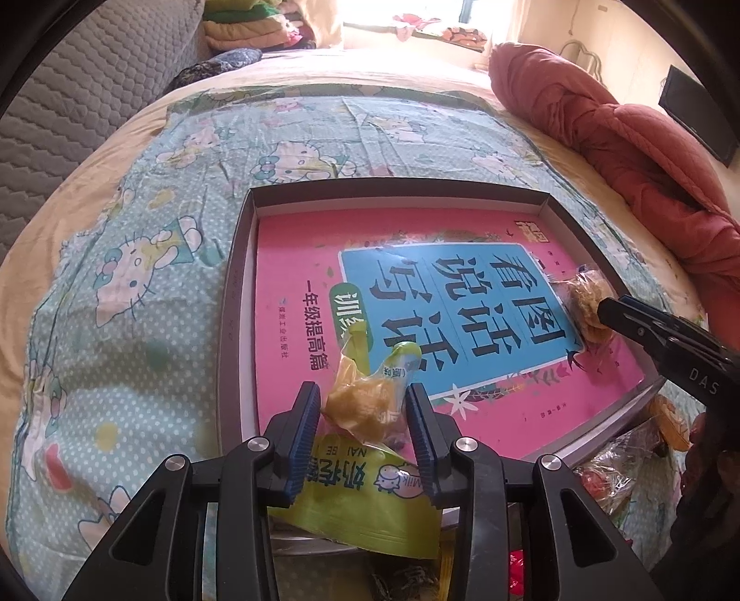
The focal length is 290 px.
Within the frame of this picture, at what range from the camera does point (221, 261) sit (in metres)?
0.187

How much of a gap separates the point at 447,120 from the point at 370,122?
0.164 meters

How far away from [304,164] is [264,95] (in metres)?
0.302

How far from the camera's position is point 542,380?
0.503ft

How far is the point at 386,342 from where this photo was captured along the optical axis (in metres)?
0.161

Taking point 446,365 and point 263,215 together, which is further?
point 263,215

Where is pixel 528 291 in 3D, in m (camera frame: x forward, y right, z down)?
(0.197, 0.129, -0.020)

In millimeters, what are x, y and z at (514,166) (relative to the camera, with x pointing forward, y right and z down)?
(346, 227, -228)

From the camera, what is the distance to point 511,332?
0.564 ft

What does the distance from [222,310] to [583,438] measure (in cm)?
22.1

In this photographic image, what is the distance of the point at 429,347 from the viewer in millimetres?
161

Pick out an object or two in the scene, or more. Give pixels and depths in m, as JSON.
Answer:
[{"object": "yellow pastry", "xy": [363, 407], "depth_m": 0.103}]

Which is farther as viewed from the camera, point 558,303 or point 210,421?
point 558,303

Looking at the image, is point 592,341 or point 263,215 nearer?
point 592,341

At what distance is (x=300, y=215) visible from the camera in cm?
21.5

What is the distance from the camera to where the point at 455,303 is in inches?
7.12

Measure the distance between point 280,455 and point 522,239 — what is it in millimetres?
264

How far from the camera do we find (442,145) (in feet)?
1.105
